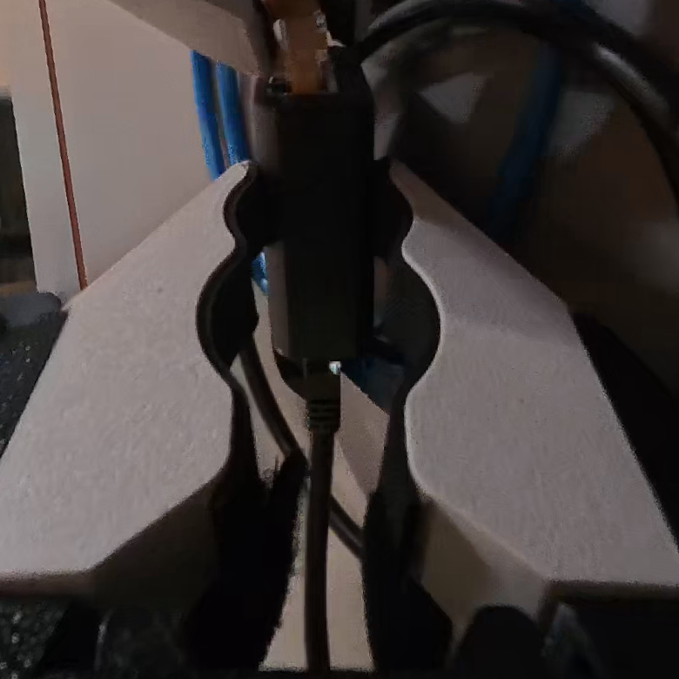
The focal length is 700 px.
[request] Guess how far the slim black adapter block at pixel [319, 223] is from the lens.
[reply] 12.4 centimetres
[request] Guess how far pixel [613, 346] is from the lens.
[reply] 9.2 centimetres
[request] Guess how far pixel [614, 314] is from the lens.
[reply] 12.2 centimetres
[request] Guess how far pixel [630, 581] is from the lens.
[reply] 6.8 centimetres
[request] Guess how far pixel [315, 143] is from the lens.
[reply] 11.6 centimetres
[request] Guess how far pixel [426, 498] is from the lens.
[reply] 7.3 centimetres
